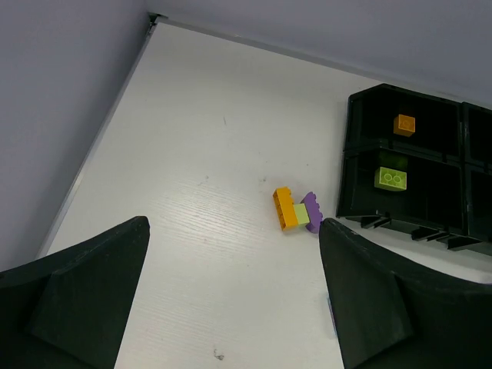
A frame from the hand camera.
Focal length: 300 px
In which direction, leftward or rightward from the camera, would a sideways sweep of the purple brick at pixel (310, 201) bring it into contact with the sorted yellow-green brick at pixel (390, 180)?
rightward
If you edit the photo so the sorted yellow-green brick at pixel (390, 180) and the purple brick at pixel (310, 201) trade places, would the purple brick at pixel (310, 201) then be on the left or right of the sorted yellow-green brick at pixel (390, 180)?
right
